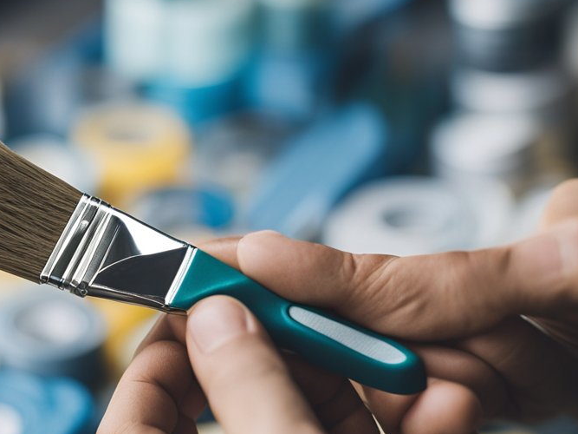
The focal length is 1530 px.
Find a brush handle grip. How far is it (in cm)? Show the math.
Location: (308, 329)
Endpoints: (186, 272), (425, 386)
Apparent size = √((425 - 186)² + (386 - 272)²) = 265 px
Actual size ≈ 9.9 cm
Depth = focal length · actual size / apparent size = 1530 · 9.9 / 265 = 57.2 cm
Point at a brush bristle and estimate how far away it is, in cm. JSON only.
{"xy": [2, 212], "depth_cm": 57.8}
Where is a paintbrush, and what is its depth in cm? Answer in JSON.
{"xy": [135, 265], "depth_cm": 57.1}
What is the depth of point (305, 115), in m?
1.040
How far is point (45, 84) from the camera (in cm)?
104.6
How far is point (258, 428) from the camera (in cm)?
52.4
